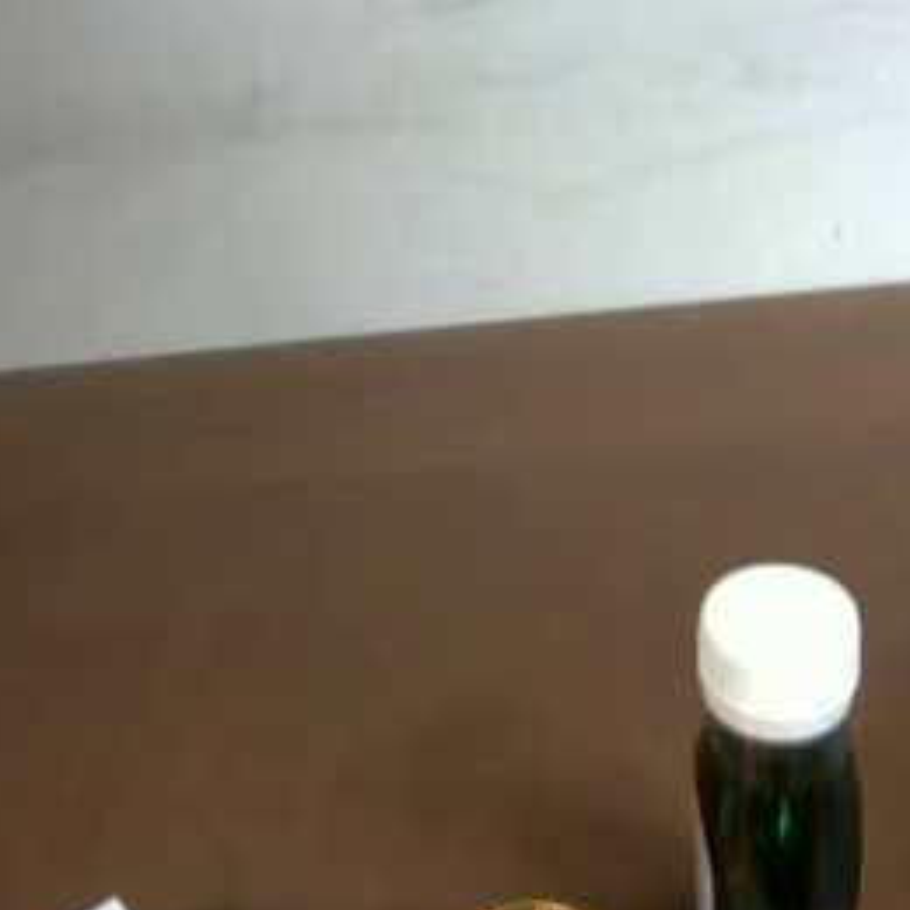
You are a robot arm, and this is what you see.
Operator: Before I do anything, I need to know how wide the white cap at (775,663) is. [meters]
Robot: around 0.029 meters
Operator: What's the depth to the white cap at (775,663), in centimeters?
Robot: around 20.7 centimeters
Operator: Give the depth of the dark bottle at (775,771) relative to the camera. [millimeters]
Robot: around 211 millimeters
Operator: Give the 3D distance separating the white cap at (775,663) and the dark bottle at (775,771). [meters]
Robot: around 0.021 meters
